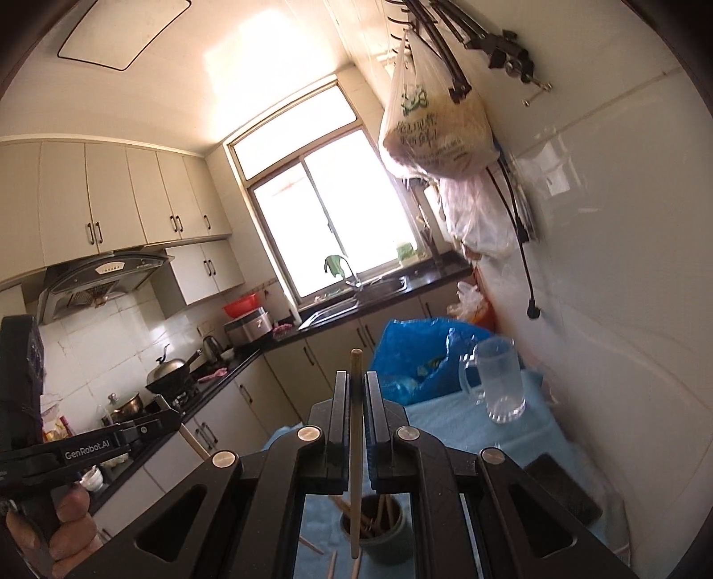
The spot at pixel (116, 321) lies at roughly 1249mm from the camera.
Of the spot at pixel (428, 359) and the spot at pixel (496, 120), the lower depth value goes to the spot at pixel (496, 120).
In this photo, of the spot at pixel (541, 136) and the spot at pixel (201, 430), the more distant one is the spot at pixel (201, 430).
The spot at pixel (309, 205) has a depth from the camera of 2099mm.
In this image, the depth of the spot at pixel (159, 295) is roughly 1613mm.
